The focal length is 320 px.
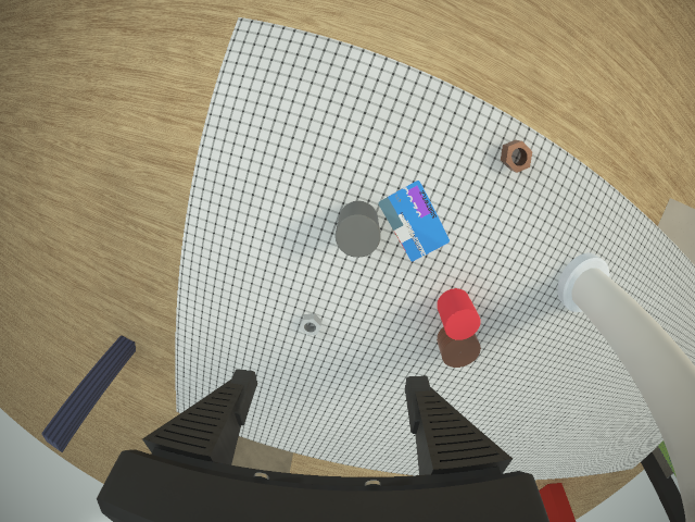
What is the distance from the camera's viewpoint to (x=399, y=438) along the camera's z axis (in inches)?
21.36

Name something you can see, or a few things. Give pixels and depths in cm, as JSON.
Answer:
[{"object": "nut", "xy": [311, 320], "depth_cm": 41.3}, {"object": "cylinder", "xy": [357, 230], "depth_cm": 31.2}, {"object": "card", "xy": [414, 221], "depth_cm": 36.4}]

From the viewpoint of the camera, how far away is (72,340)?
1.392 m

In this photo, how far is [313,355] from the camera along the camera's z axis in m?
0.456

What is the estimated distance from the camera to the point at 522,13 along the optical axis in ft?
2.293

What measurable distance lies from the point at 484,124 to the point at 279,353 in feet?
1.356

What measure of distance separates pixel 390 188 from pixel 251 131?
17.0 cm

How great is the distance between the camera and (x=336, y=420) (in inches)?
20.55

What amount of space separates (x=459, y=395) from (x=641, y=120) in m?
1.263

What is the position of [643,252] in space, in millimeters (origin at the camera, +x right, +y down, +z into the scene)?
(478, -13, 362)

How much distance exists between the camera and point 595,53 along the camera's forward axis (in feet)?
2.344

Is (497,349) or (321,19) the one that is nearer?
(497,349)

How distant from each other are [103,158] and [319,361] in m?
1.168

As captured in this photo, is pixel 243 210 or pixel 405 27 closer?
pixel 243 210

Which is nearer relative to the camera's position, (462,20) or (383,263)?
(383,263)

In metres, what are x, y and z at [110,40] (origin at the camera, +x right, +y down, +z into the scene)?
(-0.880, -0.815, 0.754)

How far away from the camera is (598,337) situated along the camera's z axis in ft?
1.417

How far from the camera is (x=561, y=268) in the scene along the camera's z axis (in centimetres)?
38.0
